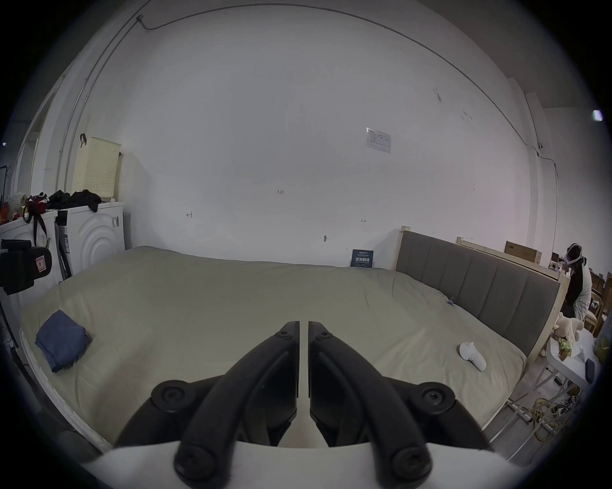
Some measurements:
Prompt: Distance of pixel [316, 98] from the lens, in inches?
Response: I'd estimate 40.6 in.

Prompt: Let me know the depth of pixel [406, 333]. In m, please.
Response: Its depth is about 0.514 m.

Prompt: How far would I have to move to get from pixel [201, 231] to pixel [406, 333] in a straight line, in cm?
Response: Roughly 129.7 cm.

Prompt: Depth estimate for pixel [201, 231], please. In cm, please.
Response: Its depth is about 112.4 cm.

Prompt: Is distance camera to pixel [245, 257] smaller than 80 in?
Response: Yep.

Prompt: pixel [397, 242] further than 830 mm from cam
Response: Yep.

